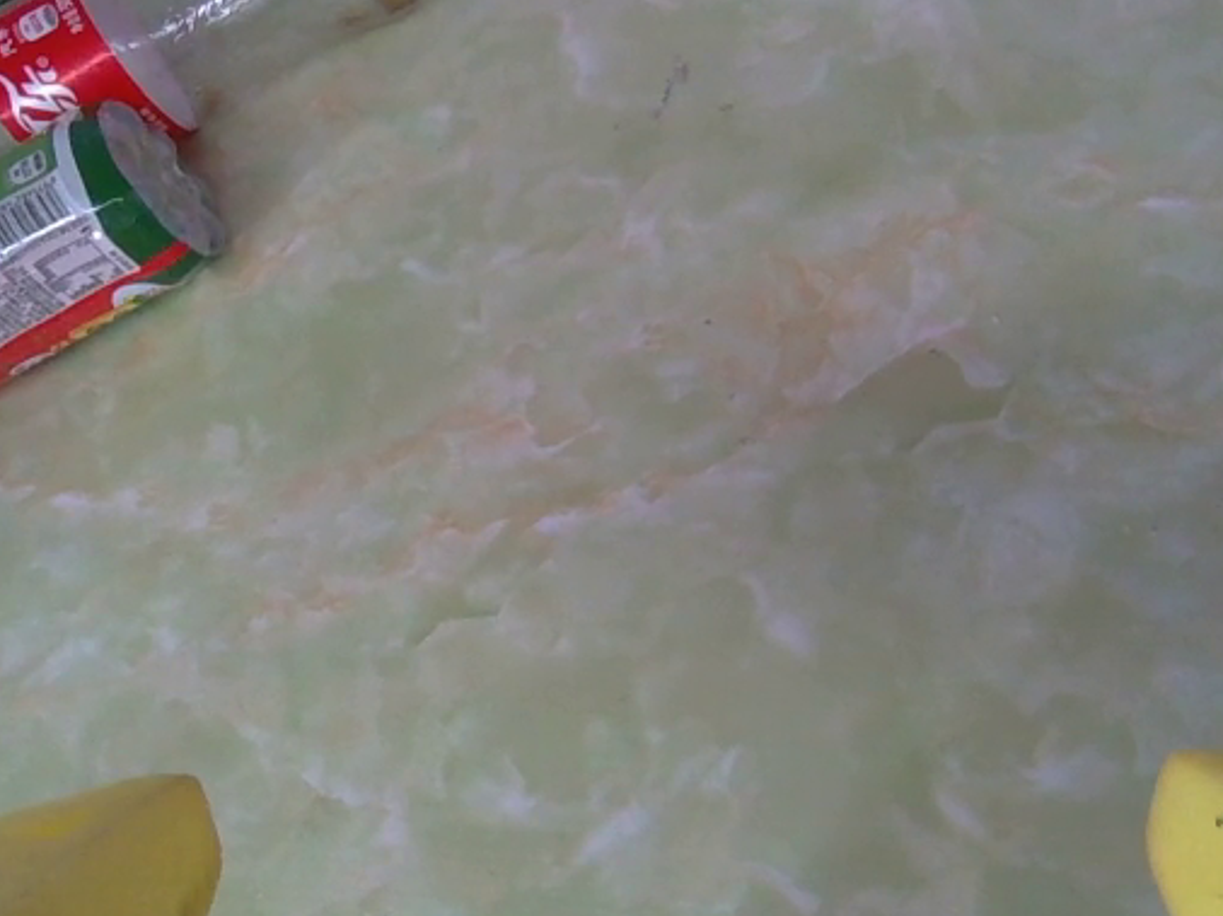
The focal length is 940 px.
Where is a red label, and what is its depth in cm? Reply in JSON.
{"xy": [39, 59], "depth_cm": 31.4}
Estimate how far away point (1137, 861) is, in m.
0.226
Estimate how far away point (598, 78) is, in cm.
33.8
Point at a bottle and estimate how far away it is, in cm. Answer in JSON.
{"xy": [167, 22], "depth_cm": 33.1}
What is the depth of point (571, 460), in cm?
29.0
